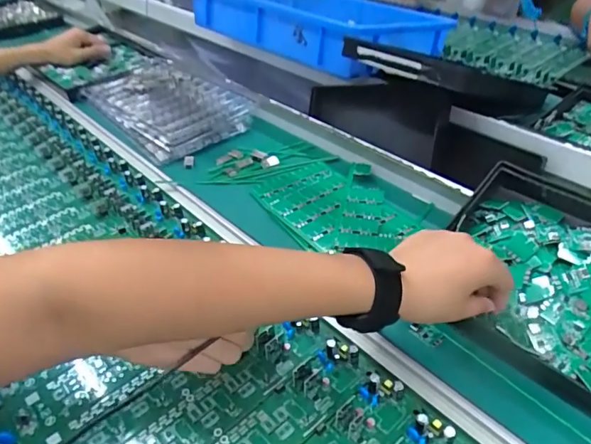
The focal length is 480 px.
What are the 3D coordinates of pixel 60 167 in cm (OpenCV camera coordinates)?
(-33.1, -7.6, 67.3)

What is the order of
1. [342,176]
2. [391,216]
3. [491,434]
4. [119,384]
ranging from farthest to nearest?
[342,176] → [391,216] → [119,384] → [491,434]

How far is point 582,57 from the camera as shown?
2.951 feet

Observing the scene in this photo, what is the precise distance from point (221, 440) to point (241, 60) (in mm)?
844

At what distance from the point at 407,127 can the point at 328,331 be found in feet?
1.240

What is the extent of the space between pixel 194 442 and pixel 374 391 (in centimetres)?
14.8

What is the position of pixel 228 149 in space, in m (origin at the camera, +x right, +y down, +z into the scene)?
(-0.096, -0.103, 0.686)

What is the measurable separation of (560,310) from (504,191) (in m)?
0.139

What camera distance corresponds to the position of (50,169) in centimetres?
68.5

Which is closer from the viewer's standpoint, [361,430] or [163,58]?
[361,430]

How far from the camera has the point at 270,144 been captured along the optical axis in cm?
70.3

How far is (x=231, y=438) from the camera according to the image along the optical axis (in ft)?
1.223

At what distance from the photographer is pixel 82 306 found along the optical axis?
26.2 cm

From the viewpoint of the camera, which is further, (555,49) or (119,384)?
(555,49)

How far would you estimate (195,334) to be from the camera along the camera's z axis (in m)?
0.300

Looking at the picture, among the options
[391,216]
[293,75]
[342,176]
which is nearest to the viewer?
[391,216]

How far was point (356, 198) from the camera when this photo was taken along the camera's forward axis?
1.849 ft

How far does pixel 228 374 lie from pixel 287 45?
1.878 feet

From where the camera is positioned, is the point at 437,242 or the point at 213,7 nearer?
the point at 437,242

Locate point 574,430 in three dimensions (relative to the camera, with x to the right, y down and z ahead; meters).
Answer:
(0.205, 0.153, 0.352)

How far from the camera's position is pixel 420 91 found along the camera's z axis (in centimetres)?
62.9

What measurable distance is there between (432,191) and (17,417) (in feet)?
1.524

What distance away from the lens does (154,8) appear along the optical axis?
4.122 feet
